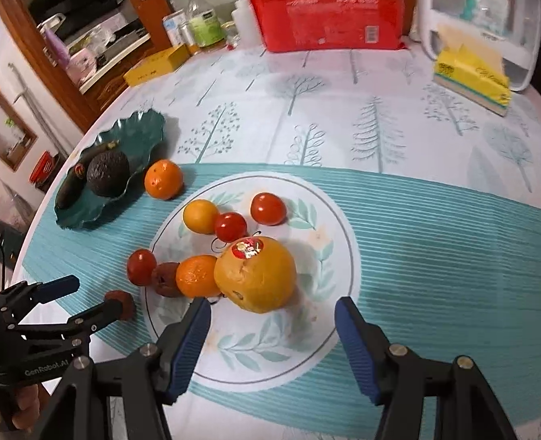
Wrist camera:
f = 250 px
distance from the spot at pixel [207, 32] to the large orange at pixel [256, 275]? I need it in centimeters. roughly 62.4 centimeters
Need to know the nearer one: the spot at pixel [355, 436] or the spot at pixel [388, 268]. the spot at pixel [355, 436]
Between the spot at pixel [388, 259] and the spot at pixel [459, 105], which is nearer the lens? the spot at pixel [388, 259]
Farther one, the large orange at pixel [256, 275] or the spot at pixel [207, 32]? the spot at pixel [207, 32]
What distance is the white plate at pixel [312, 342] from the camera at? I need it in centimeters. roughly 15.9 centimeters
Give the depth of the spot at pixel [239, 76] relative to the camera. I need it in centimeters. roughly 39.2 centimeters
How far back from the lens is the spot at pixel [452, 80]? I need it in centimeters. roughly 25.7 centimeters
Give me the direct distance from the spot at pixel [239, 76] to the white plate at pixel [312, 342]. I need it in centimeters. roughly 42.9 centimeters
